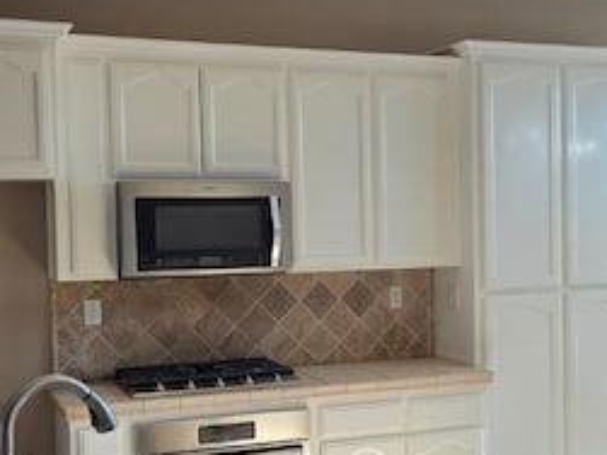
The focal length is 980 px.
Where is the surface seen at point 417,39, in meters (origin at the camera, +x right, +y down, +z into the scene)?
(0.57, -0.93, 4.88)

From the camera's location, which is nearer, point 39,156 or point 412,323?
point 39,156

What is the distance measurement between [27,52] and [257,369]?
158cm

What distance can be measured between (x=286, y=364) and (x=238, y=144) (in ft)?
3.53

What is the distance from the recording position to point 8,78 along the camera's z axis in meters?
3.86

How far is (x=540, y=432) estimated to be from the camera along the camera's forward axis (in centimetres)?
454

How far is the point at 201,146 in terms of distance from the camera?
4.15m

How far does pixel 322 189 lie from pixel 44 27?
1315mm

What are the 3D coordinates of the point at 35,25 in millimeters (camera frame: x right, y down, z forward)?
(-1011, -765, 3844)

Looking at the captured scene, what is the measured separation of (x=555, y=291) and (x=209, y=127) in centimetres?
180

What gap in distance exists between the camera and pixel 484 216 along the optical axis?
4470 mm

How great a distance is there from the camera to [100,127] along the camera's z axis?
4.03 meters

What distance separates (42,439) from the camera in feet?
14.1

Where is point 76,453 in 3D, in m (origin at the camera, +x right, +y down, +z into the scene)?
(-0.85, 0.86, 3.78)

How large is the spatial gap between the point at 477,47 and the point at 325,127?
79 cm

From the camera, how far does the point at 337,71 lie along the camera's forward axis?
4.35 m

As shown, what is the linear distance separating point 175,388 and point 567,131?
2181mm

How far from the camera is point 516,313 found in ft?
14.8

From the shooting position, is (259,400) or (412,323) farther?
(412,323)

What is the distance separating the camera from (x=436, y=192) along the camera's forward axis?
454 centimetres
